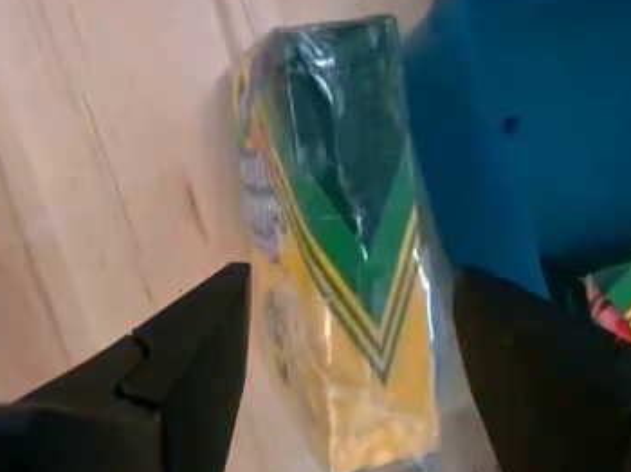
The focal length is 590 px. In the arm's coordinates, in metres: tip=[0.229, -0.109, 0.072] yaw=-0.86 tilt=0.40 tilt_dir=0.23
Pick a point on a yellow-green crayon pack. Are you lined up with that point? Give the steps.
Yellow-green crayon pack: pixel (334, 274)
Where the gripper would land: (333, 273)
Error right in the picture ≈ 0.000 m
Error up in the picture ≈ 0.000 m
Picture right, in the arm's axes = (cos(yaw), sin(yaw)) = (cos(-0.86), sin(-0.86)) = (0.652, -0.758)
Picture up, in the arm's axes = (-sin(yaw), cos(yaw)) = (0.758, 0.652)
Move = error right · picture right + error up · picture up = 0.000 · (0.652, -0.758) + 0.000 · (0.758, 0.652) = (0.000, 0.000) m
Target = tip + move = (0.229, -0.109) + (0.000, 0.000) = (0.229, -0.109) m
Distance to move = √(0.000² + 0.000²) = 0.000 m
Lined up (within 0.02 m)? 0.000 < 0.02, so yes
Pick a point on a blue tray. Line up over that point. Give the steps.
Blue tray: pixel (622, 74)
Where the gripper would land: (333, 273)
Error right in the picture ≈ 0.128 m
Error up in the picture ≈ 0.060 m
Picture right, in the arm's axes = (cos(yaw), sin(yaw)) = (cos(-0.86), sin(-0.86)) = (0.652, -0.758)
Picture up, in the arm's axes = (-sin(yaw), cos(yaw)) = (0.758, 0.652)
Move = error right · picture right + error up · picture up = 0.128 · (0.652, -0.758) + 0.060 · (0.758, 0.652) = (0.129, -0.058) m
Target = tip + move = (0.229, -0.109) + (0.129, -0.058) = (0.358, -0.167) m
Distance to move = √(0.129² + (-0.058)²) = 0.141 m
Lined up to begin with (within 0.02 m)? 0.141 ≥ 0.02, so no
